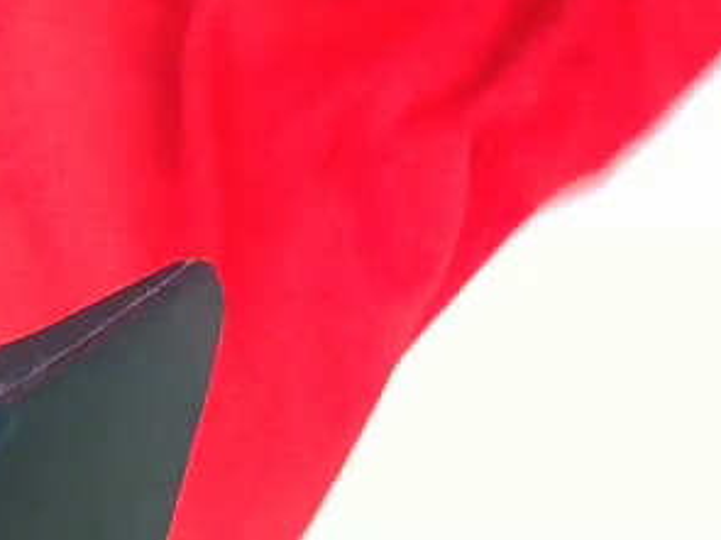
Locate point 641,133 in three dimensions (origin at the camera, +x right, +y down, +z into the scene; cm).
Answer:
(7.4, -3.6, 24.2)

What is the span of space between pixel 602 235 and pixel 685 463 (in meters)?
0.078

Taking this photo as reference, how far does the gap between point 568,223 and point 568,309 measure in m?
0.026

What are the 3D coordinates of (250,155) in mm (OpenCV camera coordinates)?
(-29, -31, 262)

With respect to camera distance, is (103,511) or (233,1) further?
(233,1)

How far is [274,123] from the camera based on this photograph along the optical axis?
25.6cm

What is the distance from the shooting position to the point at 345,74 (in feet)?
0.813

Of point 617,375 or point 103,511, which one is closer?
point 103,511

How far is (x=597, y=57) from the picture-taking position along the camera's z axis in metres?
0.234

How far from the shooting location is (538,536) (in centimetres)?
30.2

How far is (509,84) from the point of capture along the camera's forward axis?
0.240 m

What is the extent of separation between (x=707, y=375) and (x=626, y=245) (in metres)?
0.047

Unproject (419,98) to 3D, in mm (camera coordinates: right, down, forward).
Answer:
(15, -44, 246)

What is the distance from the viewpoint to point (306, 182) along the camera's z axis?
26.2 cm

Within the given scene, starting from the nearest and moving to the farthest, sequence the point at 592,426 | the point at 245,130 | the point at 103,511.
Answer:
the point at 103,511, the point at 245,130, the point at 592,426

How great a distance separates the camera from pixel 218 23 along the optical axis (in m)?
0.248

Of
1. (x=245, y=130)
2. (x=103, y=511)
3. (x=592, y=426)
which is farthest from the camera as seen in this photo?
(x=592, y=426)

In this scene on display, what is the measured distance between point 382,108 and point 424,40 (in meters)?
0.021

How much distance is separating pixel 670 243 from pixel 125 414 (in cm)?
17.7

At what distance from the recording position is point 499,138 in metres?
0.246

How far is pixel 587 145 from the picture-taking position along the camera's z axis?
245 millimetres

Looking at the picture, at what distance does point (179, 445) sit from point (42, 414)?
1.63 inches

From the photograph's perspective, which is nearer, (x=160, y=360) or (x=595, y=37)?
(x=160, y=360)
